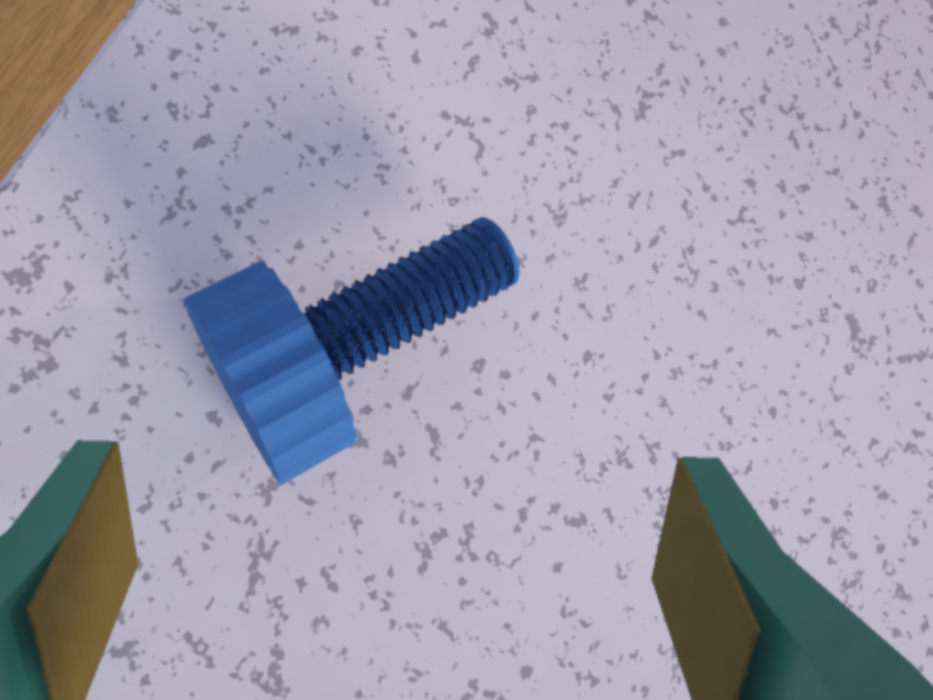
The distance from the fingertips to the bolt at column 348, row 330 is 4.1 cm.
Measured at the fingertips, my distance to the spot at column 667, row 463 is 9.3 cm.
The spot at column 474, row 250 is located 6.0 cm from the end effector's fingertips.
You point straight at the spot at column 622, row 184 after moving 5.2 cm to the right and 1.4 cm up.
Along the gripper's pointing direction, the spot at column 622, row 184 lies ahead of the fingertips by 9.8 cm.
